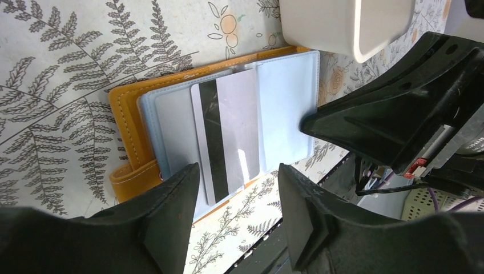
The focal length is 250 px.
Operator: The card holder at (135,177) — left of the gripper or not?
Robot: Yes
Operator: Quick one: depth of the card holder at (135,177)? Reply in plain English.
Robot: About 0.126 meters from the camera.
